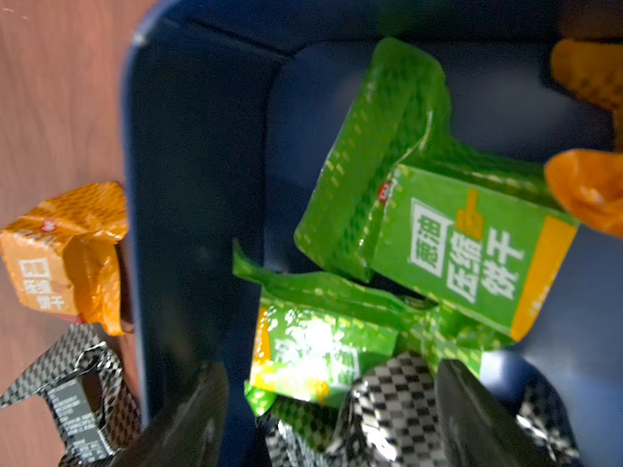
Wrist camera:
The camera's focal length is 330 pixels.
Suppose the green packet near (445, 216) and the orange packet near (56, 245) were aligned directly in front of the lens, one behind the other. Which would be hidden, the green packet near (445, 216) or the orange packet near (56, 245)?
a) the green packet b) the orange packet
b
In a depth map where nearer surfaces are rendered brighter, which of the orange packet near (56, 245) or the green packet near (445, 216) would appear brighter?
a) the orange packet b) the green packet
b
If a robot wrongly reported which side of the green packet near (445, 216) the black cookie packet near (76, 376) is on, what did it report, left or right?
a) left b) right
b
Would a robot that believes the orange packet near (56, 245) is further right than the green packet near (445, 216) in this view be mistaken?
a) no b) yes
b
